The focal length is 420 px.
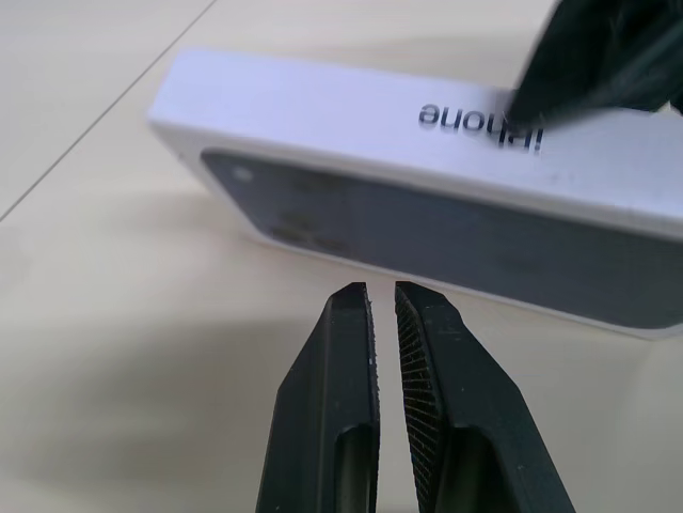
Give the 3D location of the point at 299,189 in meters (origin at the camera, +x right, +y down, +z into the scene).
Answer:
(-0.013, -0.020, 0.125)

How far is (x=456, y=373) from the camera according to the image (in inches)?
2.55

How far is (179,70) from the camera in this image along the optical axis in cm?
12.2

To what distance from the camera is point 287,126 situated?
11.0 cm

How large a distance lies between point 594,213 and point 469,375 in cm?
5.3

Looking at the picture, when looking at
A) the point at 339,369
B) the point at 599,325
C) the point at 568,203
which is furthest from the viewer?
the point at 599,325

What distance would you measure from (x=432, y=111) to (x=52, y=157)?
8.69 inches

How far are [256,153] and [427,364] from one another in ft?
0.25

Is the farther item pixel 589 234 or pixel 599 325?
pixel 599 325

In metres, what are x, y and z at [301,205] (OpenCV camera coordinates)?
(-0.013, -0.017, 0.135)

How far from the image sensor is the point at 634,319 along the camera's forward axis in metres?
0.14

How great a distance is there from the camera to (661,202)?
0.09m

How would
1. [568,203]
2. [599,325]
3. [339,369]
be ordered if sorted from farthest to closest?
[599,325], [568,203], [339,369]

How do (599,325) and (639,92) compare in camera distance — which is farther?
(599,325)

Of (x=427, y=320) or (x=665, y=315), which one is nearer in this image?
(x=427, y=320)

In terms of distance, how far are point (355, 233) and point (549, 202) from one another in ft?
0.21

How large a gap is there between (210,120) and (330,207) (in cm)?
4.2

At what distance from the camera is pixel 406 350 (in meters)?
0.08

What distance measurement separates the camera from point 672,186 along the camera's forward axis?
0.09m

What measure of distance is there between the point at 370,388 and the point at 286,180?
7.5cm

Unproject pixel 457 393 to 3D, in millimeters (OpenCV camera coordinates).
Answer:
(17, 20, 62)

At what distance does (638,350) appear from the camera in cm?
13.9

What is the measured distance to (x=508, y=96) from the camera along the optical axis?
0.10 meters
